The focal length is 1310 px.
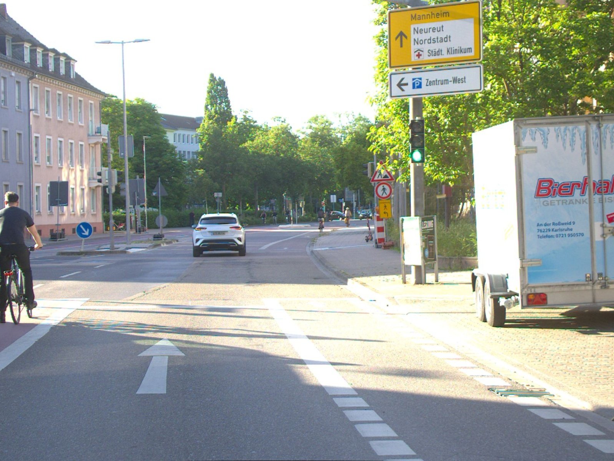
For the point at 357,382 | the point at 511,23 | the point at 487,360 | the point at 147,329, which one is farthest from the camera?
the point at 511,23

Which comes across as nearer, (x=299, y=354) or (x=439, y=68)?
(x=299, y=354)

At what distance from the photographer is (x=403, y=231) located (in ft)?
148

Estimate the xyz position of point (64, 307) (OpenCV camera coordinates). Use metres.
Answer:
(-3.98, 1.26, 21.48)

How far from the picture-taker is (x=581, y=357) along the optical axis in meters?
13.9

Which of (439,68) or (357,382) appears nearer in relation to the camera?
(357,382)

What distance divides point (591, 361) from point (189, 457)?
633 centimetres

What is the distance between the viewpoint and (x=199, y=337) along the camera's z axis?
1654 cm

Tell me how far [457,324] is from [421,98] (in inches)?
295

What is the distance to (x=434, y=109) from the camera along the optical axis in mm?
26217

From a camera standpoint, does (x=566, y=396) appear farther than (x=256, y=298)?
No

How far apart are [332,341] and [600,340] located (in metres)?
3.19

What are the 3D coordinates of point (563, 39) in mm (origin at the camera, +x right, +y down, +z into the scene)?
(5589, -4131, 28791)

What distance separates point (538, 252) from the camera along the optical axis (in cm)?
1561

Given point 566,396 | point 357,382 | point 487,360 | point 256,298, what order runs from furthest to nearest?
1. point 256,298
2. point 487,360
3. point 357,382
4. point 566,396

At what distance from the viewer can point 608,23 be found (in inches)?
997

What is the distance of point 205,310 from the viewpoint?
68.4ft

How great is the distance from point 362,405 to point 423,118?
708 inches

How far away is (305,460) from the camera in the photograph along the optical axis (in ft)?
27.5

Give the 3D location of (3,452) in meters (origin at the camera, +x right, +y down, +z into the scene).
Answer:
(-1.98, 1.44, 8.56)

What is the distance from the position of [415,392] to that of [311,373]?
61.5 inches

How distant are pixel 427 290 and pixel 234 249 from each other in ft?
68.9

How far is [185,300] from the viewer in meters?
23.7
